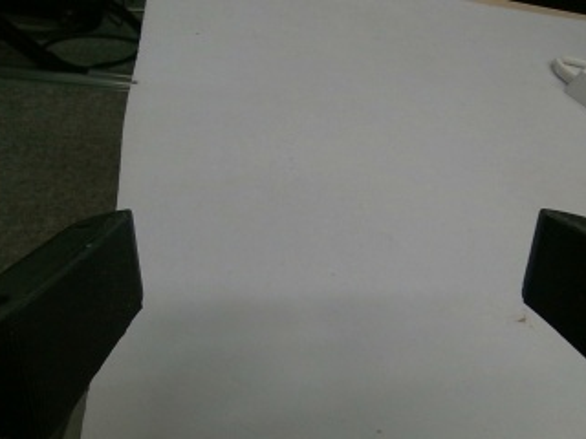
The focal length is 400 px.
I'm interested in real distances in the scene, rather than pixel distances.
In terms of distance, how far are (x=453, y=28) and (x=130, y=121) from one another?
0.347 metres

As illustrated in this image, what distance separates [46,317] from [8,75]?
1.473m

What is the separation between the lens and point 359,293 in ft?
0.627

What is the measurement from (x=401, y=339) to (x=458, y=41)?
33.5 cm

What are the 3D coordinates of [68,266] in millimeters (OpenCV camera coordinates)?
(-37, 8, 67)

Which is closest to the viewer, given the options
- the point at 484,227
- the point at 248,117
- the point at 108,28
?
the point at 484,227

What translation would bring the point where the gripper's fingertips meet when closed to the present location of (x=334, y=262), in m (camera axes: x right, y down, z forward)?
(0.007, 0.020, 0.088)

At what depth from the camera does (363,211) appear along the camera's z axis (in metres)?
0.225

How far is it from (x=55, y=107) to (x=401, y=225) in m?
1.250

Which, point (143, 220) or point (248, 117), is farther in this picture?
point (248, 117)

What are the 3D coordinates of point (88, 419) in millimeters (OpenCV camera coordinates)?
(-70, 69, 138)

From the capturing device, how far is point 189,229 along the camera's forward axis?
7.69 inches

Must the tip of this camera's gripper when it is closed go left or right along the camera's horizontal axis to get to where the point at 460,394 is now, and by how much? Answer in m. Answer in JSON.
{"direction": "right", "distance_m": 0.059}

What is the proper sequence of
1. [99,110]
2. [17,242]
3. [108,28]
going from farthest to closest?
[108,28] → [99,110] → [17,242]

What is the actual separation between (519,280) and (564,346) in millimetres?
38

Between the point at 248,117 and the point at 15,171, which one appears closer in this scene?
the point at 248,117

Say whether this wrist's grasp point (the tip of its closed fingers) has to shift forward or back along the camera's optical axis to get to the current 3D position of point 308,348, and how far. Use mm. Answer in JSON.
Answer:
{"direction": "forward", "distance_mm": 58}

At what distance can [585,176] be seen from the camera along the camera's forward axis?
28.7cm

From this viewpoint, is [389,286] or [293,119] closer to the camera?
[389,286]

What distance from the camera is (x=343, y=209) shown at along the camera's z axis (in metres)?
0.222

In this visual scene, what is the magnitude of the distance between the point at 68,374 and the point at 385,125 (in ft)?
0.823

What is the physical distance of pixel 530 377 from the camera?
180mm

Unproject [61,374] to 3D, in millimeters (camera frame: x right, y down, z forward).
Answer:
(-38, 25, 65)

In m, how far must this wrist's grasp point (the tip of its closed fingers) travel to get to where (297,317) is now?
0.079

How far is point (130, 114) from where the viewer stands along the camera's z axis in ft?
0.778

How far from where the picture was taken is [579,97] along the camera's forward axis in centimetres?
36.0

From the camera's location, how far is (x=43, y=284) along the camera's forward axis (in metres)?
0.062
